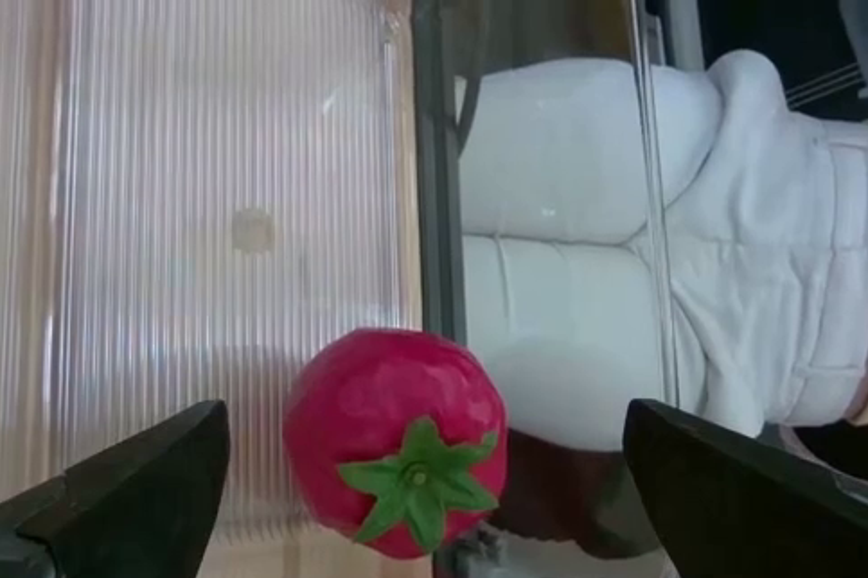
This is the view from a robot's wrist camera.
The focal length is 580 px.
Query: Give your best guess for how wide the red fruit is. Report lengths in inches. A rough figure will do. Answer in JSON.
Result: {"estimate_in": 2}
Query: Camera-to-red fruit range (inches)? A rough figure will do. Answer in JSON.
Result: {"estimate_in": 6}
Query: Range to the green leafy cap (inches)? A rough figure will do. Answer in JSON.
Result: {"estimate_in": 6}
